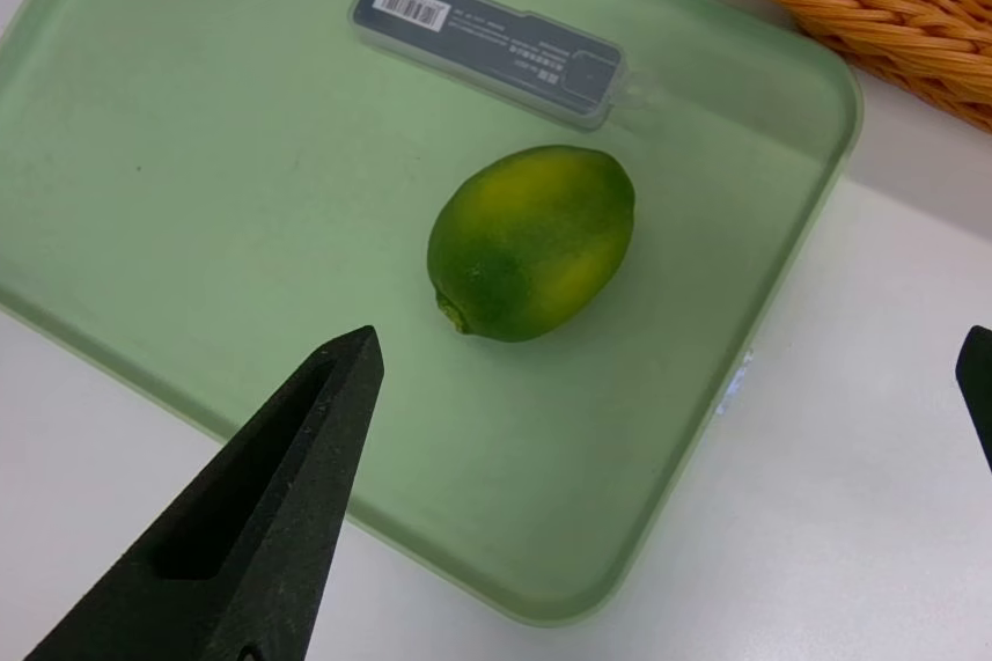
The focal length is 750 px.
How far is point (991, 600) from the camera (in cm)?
29.2
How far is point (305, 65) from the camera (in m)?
0.35
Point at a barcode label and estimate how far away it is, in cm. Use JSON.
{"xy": [408, 5], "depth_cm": 33.2}
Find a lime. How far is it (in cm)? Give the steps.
Position in the image: (531, 233)
Edges: (438, 302), (628, 176)
Size in pixels = √((628 - 438)² + (302 - 176)²) = 228 px
True size ≈ 8.6 cm
Distance = focal length × true size / size in pixels = 750 × 8.6 / 228 = 28.3 cm
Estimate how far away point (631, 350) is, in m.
0.32
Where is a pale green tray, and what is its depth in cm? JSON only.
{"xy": [192, 175], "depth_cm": 35.0}
